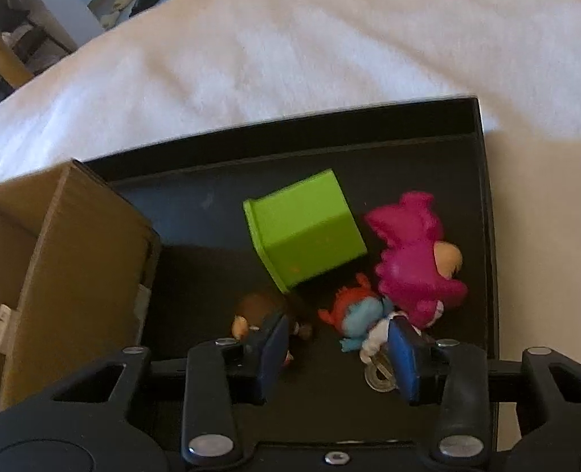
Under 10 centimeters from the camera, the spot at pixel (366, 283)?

No.

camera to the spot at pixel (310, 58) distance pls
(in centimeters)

Approx. 35.6 centimeters.

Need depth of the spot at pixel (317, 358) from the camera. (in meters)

Approx. 0.215 meters.

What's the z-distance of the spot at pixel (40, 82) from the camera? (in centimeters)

Approx. 70.1 centimeters.

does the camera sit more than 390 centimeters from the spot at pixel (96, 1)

No.

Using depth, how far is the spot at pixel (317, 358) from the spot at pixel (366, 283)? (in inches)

Approx. 1.9 inches.

